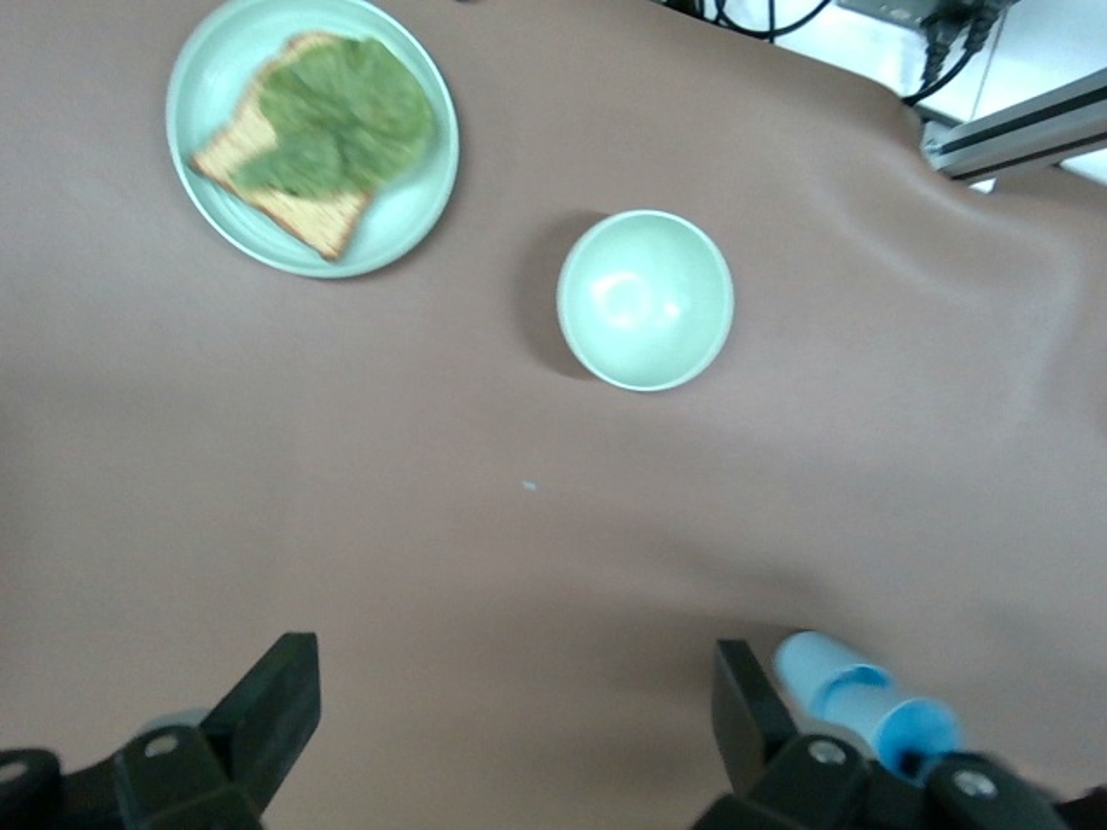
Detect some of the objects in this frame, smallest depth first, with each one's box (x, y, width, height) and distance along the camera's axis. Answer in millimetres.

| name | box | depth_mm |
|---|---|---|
| mint green plate | [166, 0, 294, 278] | 467 |
| green lettuce leaf | [232, 40, 200, 157] | 470 |
| bread slice | [190, 31, 184, 230] | 487 |
| light blue cup | [775, 631, 187, 149] | 540 |
| mint green bowl | [557, 209, 178, 184] | 547 |

